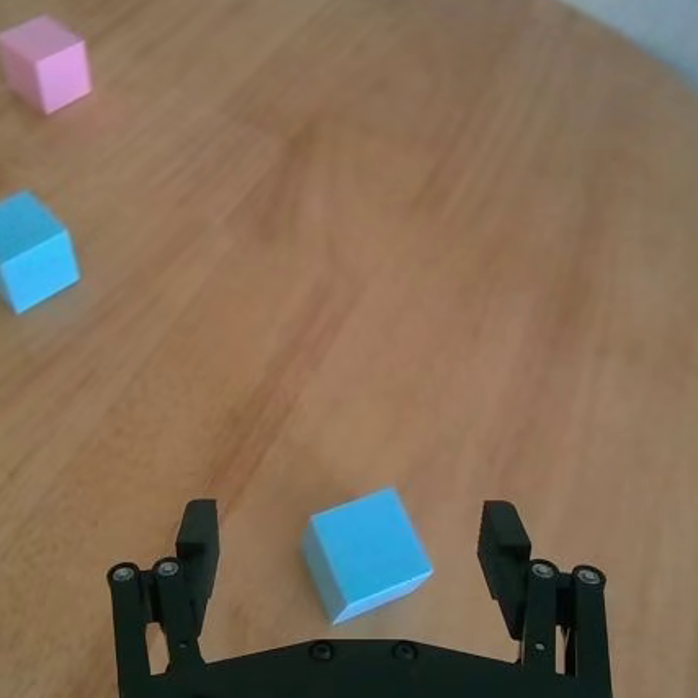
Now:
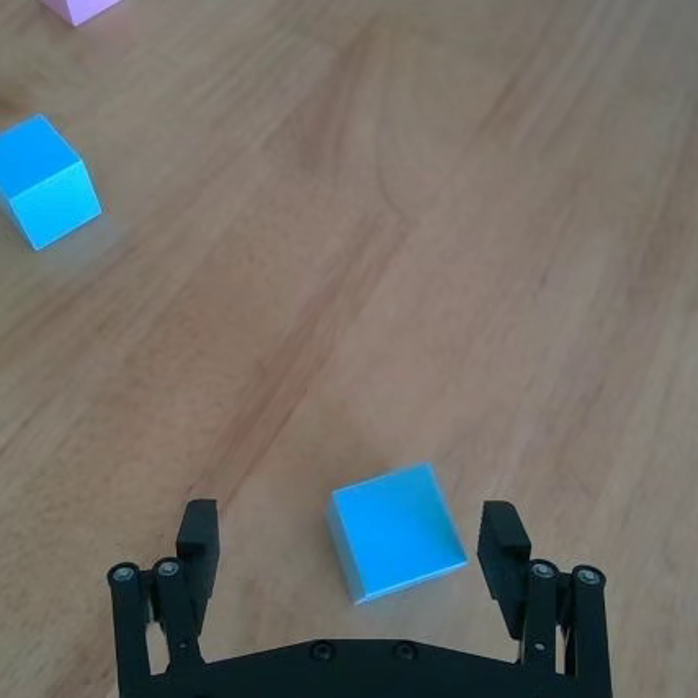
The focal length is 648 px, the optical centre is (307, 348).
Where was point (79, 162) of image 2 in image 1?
[63, 232]
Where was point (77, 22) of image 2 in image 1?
[49, 110]
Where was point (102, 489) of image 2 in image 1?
[90, 531]
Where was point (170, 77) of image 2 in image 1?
[138, 161]
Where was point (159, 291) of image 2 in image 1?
[136, 349]
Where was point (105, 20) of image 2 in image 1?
[74, 110]
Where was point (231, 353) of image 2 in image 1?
[205, 403]
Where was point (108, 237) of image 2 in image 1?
[86, 302]
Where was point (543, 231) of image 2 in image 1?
[473, 292]
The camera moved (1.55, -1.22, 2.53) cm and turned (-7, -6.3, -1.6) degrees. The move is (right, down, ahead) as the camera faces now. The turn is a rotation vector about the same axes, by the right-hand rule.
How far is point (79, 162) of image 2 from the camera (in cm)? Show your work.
In image 1: (63, 232)
Lens distortion: small
Corrected for the turn = (63, 232) rotated by (7, 6.3, 1.6) degrees = (140, 148)
Disparity in x = 140 - 79 = 61 px
Pixels from centre = 140 - 307 = -167 px
Depth = (focal length * move right - pixels from centre * move ahead) / disparity = (648 * 1.55 - (-167) * 2.53) / 61 = (1004.4 - (-422.51)) / 61 = 1426.91 / 61 = 23.4 cm
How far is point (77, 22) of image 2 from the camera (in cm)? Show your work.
In image 1: (49, 110)
Lens distortion: small
Corrected for the turn = (49, 110) rotated by (7, 6.3, 1.6) degrees = (125, 20)
Disparity in x = 125 - 77 = 48 px
Pixels from centre = 125 - 307 = -182 px
Depth = (focal length * move right - pixels from centre * move ahead) / disparity = (648 * 1.55 - (-182) * 2.53) / 48 = (1004.4 - (-460.46)) / 48 = 1464.86 / 48 = 30.5 cm
